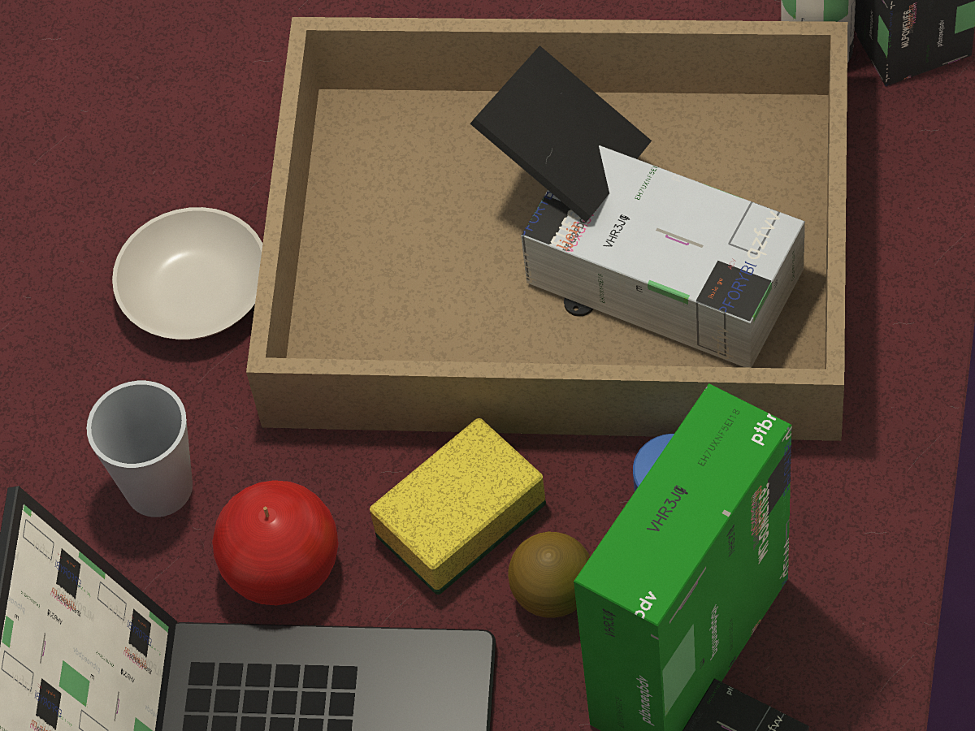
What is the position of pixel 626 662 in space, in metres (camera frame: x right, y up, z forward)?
(0.084, -0.181, 1.801)

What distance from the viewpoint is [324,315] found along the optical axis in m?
2.098

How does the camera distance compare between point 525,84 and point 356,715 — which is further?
point 525,84

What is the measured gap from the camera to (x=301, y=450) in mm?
2047

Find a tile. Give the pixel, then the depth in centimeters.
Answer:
[558,131], 206.3 centimeters

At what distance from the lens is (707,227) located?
6.671 feet

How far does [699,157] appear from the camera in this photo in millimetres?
2144

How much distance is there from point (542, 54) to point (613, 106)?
9.6 cm

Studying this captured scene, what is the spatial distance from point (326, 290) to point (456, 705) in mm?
344

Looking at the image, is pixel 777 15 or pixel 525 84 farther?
pixel 777 15

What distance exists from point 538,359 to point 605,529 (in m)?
0.141

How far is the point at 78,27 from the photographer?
2.253 m

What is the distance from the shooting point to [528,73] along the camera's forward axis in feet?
6.827

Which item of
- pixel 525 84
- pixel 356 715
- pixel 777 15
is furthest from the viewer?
pixel 777 15

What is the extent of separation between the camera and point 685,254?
2024mm

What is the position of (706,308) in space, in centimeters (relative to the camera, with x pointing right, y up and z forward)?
(14.8, 3.9, 200.4)

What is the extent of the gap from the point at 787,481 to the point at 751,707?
0.156 meters

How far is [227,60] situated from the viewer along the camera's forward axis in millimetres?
2225
